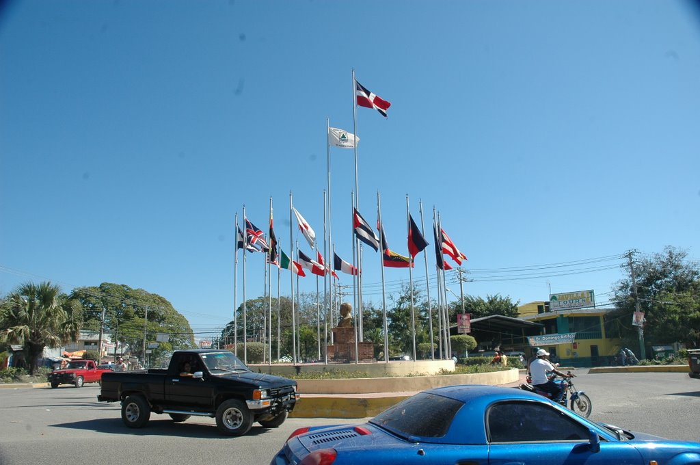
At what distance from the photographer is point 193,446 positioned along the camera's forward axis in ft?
31.1

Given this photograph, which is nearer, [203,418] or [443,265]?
[203,418]

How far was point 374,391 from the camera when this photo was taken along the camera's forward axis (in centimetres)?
1672

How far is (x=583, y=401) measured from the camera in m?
12.3

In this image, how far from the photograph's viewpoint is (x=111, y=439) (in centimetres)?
1016

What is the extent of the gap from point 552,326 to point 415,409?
53.9 meters

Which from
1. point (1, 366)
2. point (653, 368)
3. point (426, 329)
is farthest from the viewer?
point (426, 329)

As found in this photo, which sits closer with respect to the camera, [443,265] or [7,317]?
[443,265]

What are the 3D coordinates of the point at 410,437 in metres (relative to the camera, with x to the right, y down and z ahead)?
(0.53, 1.79, 4.62)

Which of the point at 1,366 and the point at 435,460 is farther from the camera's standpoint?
the point at 1,366

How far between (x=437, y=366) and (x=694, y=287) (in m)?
44.8

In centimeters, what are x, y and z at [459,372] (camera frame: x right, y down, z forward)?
(404, 514, 1948)

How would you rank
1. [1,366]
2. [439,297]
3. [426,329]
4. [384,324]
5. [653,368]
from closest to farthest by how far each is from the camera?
[384,324]
[439,297]
[653,368]
[1,366]
[426,329]

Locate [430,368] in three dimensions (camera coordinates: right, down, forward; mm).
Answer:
(2975, 5052, 19625)

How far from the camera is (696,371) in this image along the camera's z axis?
17.6 metres

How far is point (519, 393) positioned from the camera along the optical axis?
510 centimetres

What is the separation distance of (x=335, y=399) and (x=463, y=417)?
923 centimetres

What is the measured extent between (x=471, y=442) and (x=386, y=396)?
10603 mm

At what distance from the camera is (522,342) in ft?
170

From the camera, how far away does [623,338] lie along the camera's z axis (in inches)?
2029

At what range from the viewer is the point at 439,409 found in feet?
16.0

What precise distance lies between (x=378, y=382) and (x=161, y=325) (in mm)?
62087

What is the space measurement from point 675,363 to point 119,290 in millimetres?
64451
